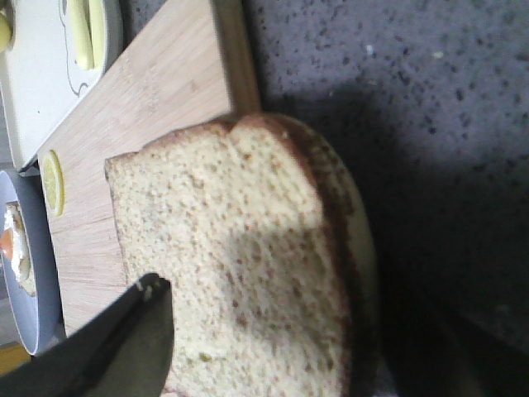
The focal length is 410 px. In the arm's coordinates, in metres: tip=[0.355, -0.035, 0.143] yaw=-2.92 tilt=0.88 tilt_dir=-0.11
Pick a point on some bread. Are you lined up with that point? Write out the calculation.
Bread: at (223, 211)
Going straight down, the gripper lands at: (285, 296)
Offset right in the image ≈ -0.028 m
Offset up in the image ≈ 0.023 m
Image right, in the arm's axes = (cos(yaw), sin(yaw)) = (cos(-2.92), sin(-2.92)) = (-0.976, -0.220)
Image up, in the arm's axes = (-sin(yaw), cos(yaw)) = (0.220, -0.976)
Move = offset right × image right + offset up × image up = -0.028 × (-0.976, -0.220) + 0.023 × (0.220, -0.976) = (0.032, -0.016) m
Target = tip + move = (0.355, -0.035) + (0.032, -0.016) = (0.387, -0.051) m
Distance to move = √(0.032² + (-0.016)²) = 0.036 m
Lined up (within 0.02 m)? 0.036 ≥ 0.02, so no
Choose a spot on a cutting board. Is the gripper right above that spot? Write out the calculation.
Cutting board: at (184, 74)
Going straight down, the gripper lands at: (285, 296)
Offset right in the image ≈ -0.078 m
Offset up in the image ≈ 0.077 m
Image right, in the arm's axes = (cos(yaw), sin(yaw)) = (cos(-2.92), sin(-2.92)) = (-0.976, -0.220)
Image up, in the arm's axes = (-sin(yaw), cos(yaw)) = (0.220, -0.976)
Move = offset right × image right + offset up × image up = -0.078 × (-0.976, -0.220) + 0.077 × (0.220, -0.976) = (0.093, -0.058) m
Target = tip + move = (0.355, -0.035) + (0.093, -0.058) = (0.448, -0.093) m
Distance to move = √(0.093² + (-0.058)²) = 0.110 m
Lined up (within 0.02 m)? 0.110 ≥ 0.02, so no
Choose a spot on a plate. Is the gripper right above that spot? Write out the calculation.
Plate: at (37, 313)
Going straight down, the gripper lands at: (285, 296)
Offset right in the image ≈ -0.387 m
Offset up in the image ≈ -0.124 m
Image right, in the arm's axes = (cos(yaw), sin(yaw)) = (cos(-2.92), sin(-2.92)) = (-0.976, -0.220)
Image up, in the arm's axes = (-sin(yaw), cos(yaw)) = (0.220, -0.976)
Move = offset right × image right + offset up × image up = -0.387 × (-0.976, -0.220) + (-0.124) × (0.220, -0.976) = (0.350, 0.206) m
Target = tip + move = (0.355, -0.035) + (0.350, 0.206) = (0.705, 0.171) m
Distance to move = √(0.350² + 0.206²) = 0.406 m
Lined up (within 0.02 m)? 0.406 ≥ 0.02, so no
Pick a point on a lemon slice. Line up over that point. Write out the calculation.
Lemon slice: at (50, 169)
Going straight down, the gripper lands at: (285, 296)
Offset right in the image ≈ -0.307 m
Offset up in the image ≈ 0.029 m
Image right, in the arm's axes = (cos(yaw), sin(yaw)) = (cos(-2.92), sin(-2.92)) = (-0.976, -0.220)
Image up, in the arm's axes = (-sin(yaw), cos(yaw)) = (0.220, -0.976)
Move = offset right × image right + offset up × image up = -0.307 × (-0.976, -0.220) + 0.029 × (0.220, -0.976) = (0.306, 0.039) m
Target = tip + move = (0.355, -0.035) + (0.306, 0.039) = (0.661, 0.004) m
Distance to move = √(0.306² + 0.039²) = 0.308 m
Lined up before the move (within 0.02 m)? 0.308 ≥ 0.02, so no
